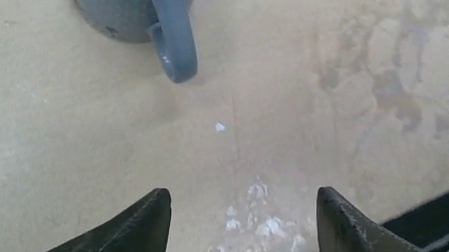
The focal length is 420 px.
gripper needs to avoid the handle — move left or right? Answer: right
If the gripper moves 11 centimeters straight forward, do its fingertips undershoot the position level with the handle? Reply YES or NO. Answer: NO.
